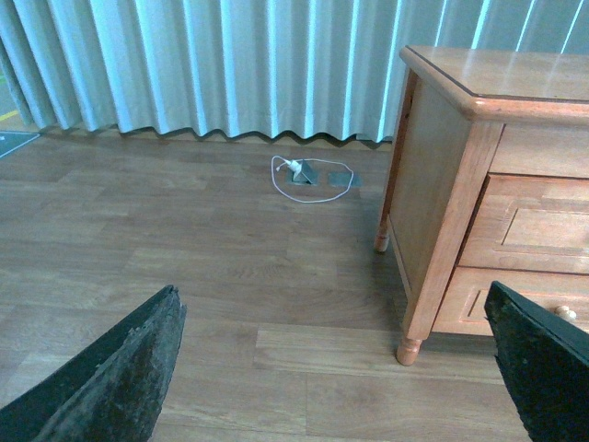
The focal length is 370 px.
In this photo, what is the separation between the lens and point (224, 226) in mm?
1089

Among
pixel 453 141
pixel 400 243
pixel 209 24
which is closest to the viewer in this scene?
pixel 453 141

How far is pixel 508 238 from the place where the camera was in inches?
20.05

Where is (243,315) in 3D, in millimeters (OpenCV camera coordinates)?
(-111, 195, 807)

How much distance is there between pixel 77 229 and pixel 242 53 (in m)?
0.914

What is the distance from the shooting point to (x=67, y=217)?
3.612 feet

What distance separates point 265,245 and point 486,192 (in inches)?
25.51

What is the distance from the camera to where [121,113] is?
1.591 meters

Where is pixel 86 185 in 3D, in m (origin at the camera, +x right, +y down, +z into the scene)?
(-0.721, -0.142, 1.270)

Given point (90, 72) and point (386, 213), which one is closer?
point (386, 213)

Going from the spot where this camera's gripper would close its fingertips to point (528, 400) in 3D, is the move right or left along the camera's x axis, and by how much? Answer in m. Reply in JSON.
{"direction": "right", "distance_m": 0.043}

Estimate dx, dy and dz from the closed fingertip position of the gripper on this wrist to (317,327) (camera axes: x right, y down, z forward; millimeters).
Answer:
(39, 197, 683)

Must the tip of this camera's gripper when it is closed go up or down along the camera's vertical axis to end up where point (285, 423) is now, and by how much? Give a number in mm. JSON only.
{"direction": "down", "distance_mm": 309}

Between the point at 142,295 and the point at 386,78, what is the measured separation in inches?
48.10

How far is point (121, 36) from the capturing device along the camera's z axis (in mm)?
1440

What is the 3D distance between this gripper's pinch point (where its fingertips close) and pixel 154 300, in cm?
4.6

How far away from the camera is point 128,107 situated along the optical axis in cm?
160.5

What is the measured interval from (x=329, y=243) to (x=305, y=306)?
0.828 ft

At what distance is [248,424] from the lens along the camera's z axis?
60.5 centimetres

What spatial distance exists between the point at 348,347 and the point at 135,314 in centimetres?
70.9

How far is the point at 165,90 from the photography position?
1560 millimetres

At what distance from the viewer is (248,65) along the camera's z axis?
4.907ft

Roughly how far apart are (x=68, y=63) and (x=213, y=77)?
570 millimetres

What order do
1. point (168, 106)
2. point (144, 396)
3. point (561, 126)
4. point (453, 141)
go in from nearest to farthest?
point (144, 396), point (561, 126), point (453, 141), point (168, 106)

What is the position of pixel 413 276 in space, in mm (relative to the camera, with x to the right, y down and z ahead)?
(213, 89, 653)

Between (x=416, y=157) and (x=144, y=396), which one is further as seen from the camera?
(x=416, y=157)

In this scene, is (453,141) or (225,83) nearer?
(453,141)
